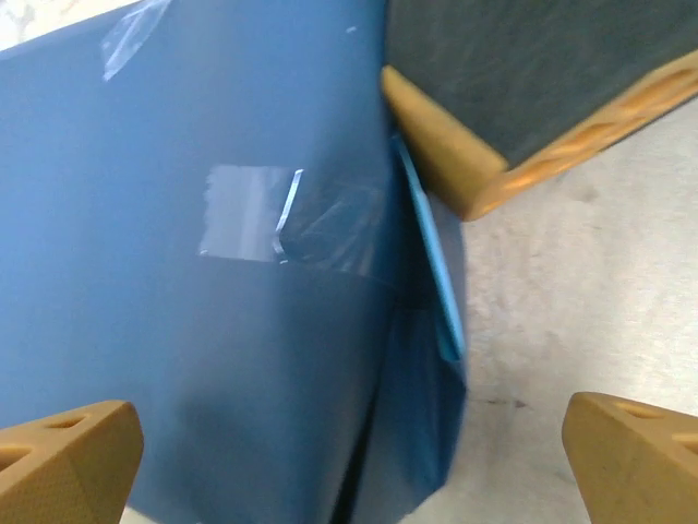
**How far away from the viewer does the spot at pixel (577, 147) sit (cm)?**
7.8 cm

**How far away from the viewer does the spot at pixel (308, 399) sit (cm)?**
9.3 cm

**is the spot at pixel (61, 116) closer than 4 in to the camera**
No

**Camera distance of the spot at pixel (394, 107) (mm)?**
91 mm

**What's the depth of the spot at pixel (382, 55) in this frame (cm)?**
9.1 cm

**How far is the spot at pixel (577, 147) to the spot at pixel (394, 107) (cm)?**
3.7 cm

